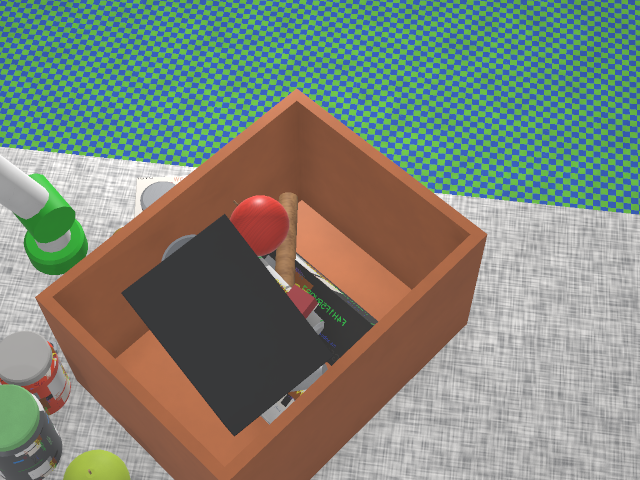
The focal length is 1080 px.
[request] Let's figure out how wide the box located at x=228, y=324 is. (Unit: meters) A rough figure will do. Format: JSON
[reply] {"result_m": 0.13}
